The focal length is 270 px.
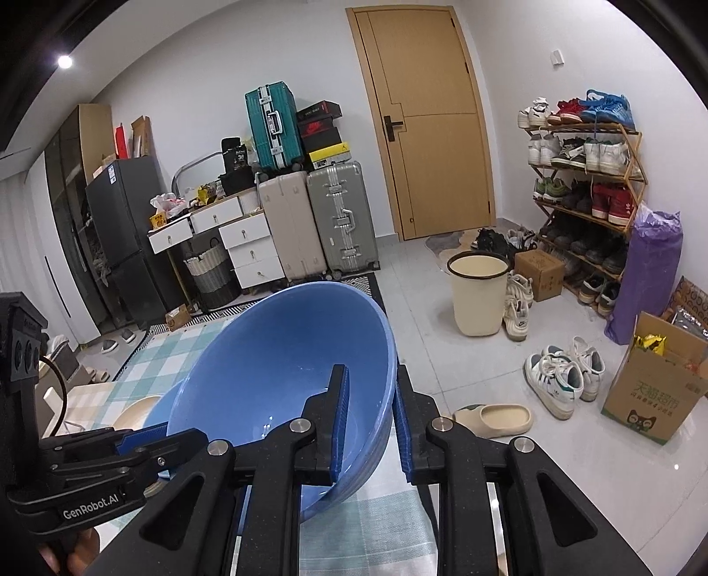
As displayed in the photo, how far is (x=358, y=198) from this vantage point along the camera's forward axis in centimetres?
188.2

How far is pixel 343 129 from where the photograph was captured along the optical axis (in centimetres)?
209.8

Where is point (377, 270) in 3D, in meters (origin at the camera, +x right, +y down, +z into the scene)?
(0.088, -0.277, 2.172)

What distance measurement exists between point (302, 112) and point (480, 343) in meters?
2.09

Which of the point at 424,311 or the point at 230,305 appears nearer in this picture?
the point at 424,311

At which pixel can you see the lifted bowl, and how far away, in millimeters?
[283, 368], 209 millimeters

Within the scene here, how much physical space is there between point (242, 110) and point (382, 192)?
1.60 m

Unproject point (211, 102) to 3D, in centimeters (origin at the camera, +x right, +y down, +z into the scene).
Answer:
(-148.4, -193.3, 171.1)

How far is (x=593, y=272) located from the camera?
110.9 centimetres

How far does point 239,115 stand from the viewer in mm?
1836

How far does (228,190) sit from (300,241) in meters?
0.74

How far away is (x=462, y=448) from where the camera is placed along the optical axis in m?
0.07

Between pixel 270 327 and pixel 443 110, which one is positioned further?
pixel 443 110

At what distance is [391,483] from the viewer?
0.903ft

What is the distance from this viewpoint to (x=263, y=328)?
21.1 centimetres

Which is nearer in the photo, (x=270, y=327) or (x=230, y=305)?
(x=270, y=327)

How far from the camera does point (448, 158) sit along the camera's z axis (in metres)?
2.24

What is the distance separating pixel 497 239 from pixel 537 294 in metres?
0.86
